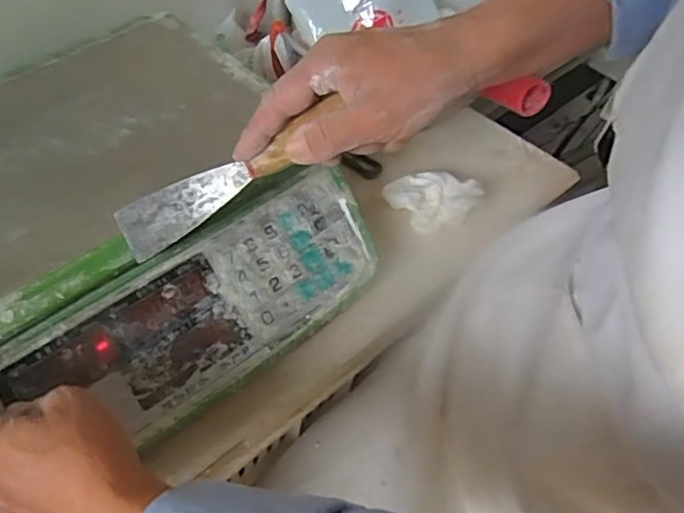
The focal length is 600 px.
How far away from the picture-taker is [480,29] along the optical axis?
12.96 inches

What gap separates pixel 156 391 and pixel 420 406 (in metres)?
0.188

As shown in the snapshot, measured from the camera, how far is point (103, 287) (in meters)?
0.373

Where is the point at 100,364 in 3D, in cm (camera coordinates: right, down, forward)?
(-15.5, 7.0, 36.6)

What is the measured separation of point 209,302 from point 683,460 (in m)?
0.274

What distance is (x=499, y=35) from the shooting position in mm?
331

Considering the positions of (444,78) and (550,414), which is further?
(550,414)

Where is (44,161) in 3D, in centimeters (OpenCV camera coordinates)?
(-21.8, -7.0, 41.2)

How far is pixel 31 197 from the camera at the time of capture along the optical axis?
38.7 centimetres

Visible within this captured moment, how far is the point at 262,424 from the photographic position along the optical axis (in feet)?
1.402

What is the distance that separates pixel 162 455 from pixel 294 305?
13.9cm

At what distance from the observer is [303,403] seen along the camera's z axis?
1.481ft

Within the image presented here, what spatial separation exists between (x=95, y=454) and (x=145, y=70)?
0.343 meters

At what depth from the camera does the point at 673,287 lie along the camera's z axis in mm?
242

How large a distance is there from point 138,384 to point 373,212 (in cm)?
26.7

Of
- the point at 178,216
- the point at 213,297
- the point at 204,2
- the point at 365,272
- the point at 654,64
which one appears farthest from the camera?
the point at 204,2

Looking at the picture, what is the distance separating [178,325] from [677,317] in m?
0.278

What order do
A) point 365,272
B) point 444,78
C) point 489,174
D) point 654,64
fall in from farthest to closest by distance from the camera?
point 489,174
point 365,272
point 444,78
point 654,64

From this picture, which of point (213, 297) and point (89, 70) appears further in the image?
point (89, 70)

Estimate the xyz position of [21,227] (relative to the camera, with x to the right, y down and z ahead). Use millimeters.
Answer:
(-211, -19, 369)

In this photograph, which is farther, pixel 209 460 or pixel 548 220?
pixel 548 220

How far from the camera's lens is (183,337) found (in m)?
0.396

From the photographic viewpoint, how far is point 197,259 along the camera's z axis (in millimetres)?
411
